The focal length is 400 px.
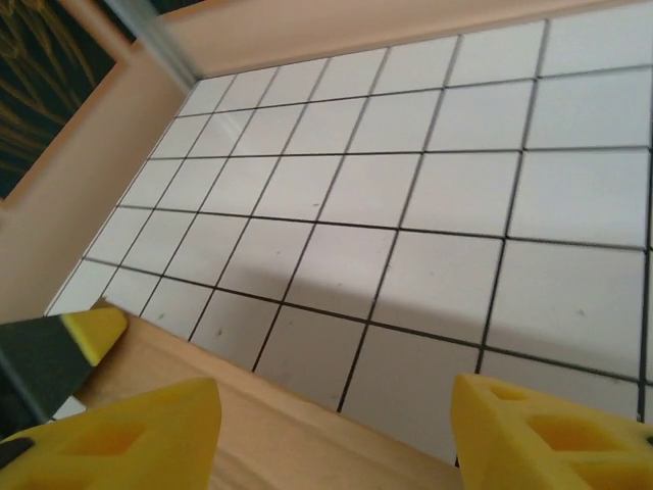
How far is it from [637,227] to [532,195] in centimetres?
8.2

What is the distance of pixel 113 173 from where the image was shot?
2.322ft

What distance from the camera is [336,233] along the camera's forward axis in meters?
0.436

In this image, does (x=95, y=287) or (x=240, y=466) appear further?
(x=95, y=287)

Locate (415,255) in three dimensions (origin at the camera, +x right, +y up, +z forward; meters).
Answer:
(0.084, -0.006, 0.380)

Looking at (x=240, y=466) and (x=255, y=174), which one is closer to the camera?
(x=240, y=466)

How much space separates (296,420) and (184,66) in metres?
0.810

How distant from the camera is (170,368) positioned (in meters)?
0.222

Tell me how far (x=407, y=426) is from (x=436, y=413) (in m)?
0.024

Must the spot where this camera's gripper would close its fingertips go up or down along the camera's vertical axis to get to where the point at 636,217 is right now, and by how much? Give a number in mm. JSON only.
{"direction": "up", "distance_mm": 59}

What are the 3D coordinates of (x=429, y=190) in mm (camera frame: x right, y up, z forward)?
(105, 60, 412)

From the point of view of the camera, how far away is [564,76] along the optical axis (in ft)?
1.366

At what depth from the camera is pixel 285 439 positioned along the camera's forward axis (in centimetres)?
17.5

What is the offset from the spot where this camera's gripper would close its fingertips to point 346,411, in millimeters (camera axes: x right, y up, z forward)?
(15, -100, 239)

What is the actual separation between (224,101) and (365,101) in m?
0.287

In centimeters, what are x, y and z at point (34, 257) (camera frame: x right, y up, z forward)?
(-45.0, -1.3, 61.4)

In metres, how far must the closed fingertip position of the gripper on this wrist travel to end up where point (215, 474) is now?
0.119

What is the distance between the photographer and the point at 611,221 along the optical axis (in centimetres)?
32.0

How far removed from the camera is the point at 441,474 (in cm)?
14.6

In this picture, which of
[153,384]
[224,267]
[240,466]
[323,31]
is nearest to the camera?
[240,466]

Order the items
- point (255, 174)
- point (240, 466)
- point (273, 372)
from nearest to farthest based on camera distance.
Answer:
point (240, 466)
point (273, 372)
point (255, 174)

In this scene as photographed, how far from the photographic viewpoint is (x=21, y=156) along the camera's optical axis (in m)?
0.603

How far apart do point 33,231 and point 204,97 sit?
14.16 inches

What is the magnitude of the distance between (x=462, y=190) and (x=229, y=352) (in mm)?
287

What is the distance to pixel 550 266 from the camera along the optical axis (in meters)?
0.322

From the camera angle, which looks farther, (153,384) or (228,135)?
(228,135)

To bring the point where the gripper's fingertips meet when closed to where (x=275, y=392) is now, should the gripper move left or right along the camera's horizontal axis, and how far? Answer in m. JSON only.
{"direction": "left", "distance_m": 0.026}
